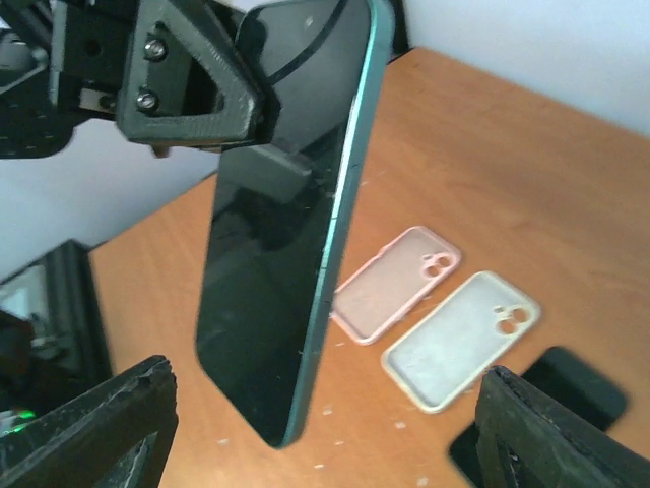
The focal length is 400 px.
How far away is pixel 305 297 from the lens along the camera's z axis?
0.399 ft

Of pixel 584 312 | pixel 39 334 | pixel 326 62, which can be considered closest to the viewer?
pixel 326 62

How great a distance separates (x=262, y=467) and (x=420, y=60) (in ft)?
2.254

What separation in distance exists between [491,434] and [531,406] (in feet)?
0.056

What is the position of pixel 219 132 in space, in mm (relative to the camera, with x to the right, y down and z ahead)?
(-38, -39, 142)

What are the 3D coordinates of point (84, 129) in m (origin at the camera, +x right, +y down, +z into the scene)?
(-0.374, -0.175, 0.614)

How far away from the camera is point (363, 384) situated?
0.402 m

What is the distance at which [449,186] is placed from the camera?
0.523 m

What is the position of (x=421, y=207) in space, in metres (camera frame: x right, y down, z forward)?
(0.126, -0.044, 0.516)

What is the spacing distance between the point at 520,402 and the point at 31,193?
0.761 m

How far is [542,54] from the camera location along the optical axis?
1.782 ft

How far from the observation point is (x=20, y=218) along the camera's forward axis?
645 mm

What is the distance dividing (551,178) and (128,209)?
0.685 metres

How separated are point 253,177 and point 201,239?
0.490 meters

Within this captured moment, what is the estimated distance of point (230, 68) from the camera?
13.7 centimetres

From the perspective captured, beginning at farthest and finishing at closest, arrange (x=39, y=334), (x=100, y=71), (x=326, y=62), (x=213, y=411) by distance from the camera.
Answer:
(x=39, y=334), (x=213, y=411), (x=100, y=71), (x=326, y=62)

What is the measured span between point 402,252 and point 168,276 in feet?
1.112

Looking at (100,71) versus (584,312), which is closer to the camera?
(100,71)

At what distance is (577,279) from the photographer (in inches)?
15.79

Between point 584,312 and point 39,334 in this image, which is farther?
point 39,334

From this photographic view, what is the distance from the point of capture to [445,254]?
46.1 centimetres

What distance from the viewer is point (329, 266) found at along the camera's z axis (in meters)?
0.118
